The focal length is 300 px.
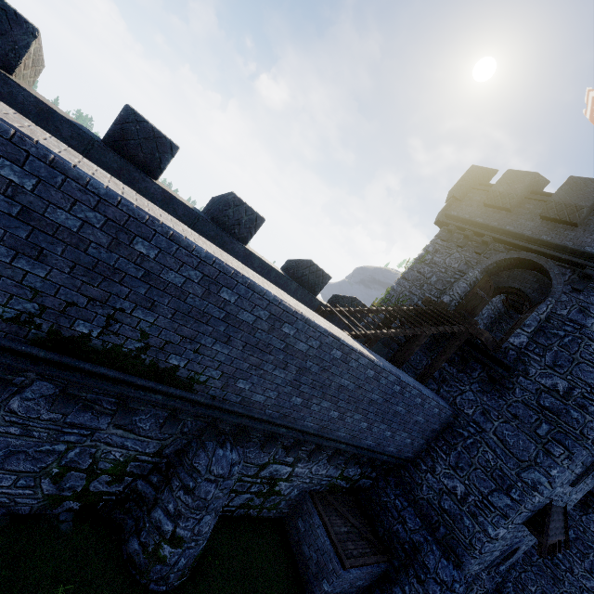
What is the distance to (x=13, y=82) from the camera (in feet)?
18.5

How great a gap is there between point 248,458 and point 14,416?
527 cm

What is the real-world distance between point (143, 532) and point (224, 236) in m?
7.35

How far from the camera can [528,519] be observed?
1043 cm

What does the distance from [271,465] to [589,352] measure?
10982 millimetres

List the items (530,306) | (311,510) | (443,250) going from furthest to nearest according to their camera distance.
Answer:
(443,250) > (530,306) > (311,510)

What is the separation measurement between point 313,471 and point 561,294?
437 inches

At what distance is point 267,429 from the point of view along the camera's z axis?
23.8 ft

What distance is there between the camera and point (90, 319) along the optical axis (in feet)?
14.3

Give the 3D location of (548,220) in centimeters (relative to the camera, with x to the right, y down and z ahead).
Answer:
(1026, -312, 1209)

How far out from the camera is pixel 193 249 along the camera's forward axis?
4.50m

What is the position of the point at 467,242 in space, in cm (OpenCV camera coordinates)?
(838, -267, 1462)

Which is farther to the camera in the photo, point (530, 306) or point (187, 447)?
point (530, 306)

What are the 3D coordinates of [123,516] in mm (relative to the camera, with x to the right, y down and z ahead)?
(-3936, 4992, 6754)

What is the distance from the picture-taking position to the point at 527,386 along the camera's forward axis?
34.6 ft

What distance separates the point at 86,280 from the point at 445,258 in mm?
15276

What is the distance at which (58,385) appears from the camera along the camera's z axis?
5.09 metres

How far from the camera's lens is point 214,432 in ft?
22.8

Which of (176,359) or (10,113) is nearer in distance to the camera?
(10,113)

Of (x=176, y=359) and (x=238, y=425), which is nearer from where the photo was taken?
(x=176, y=359)

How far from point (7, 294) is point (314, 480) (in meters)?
9.99

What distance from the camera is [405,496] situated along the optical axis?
11469 mm

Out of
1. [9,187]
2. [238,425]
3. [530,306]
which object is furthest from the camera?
[530,306]
